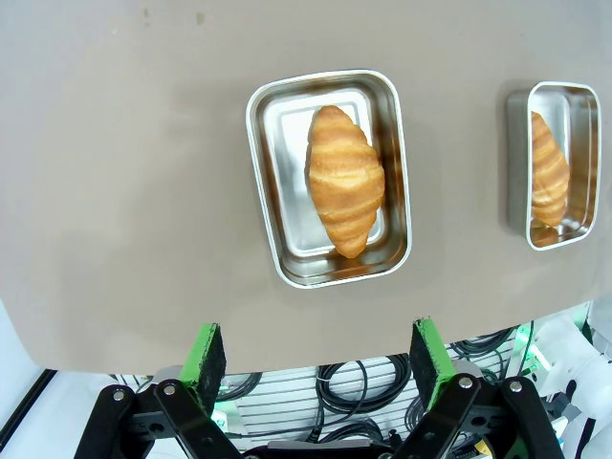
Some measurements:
The depth of the point at x=196, y=147 is 12.6 inches.
Along the camera's viewing axis, the point at x=270, y=50 is 11.6 inches out.
Measured from the camera, the farther of the point at x=271, y=406 and the point at x=439, y=83 is the point at x=271, y=406.
Between the point at x=295, y=54 and the point at x=16, y=307, the greater distance from the camera belongs to the point at x=16, y=307.
From the lens, the point at x=163, y=198 is about 13.1 inches away.
The distance separating the point at x=196, y=147 and the point at x=163, y=198 is roughly 2.5 inches.
